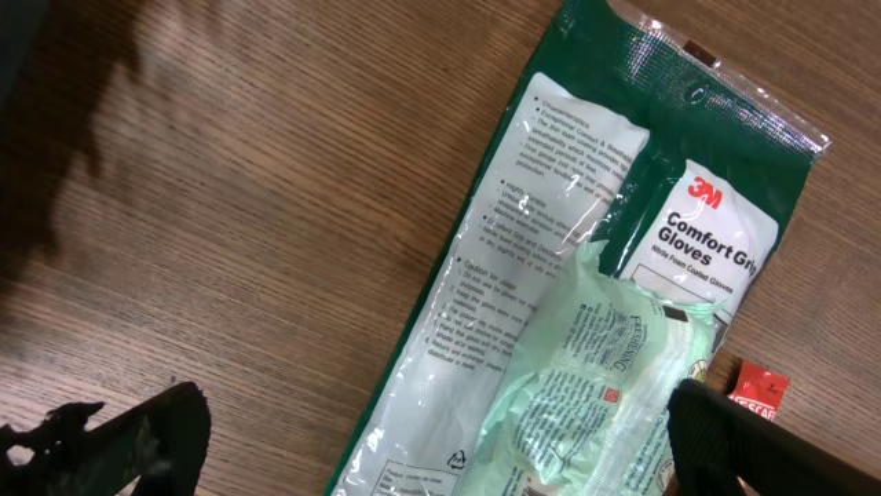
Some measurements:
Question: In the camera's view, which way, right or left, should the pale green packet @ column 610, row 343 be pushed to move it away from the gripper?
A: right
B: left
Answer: A: right

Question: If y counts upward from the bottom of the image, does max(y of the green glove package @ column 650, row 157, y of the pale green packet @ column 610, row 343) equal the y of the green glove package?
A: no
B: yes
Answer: B: yes

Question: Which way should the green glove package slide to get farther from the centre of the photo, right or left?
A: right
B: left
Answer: A: right

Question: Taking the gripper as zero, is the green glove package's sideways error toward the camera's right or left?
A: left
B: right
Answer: B: right

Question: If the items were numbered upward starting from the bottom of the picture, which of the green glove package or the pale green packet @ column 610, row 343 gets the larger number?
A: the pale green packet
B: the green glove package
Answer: B: the green glove package

